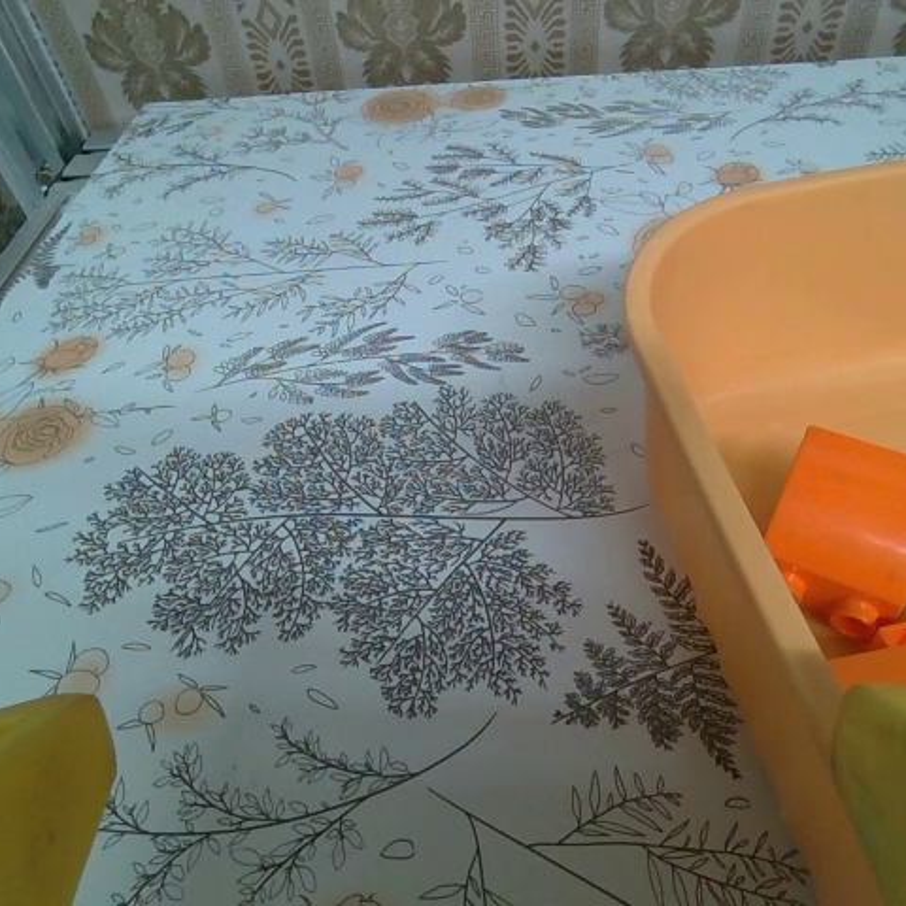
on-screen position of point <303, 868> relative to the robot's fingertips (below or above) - below
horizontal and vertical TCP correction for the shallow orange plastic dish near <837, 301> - right: 4 in / up: 1 in
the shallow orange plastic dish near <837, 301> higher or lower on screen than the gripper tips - higher
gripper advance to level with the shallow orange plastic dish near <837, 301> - 5 in
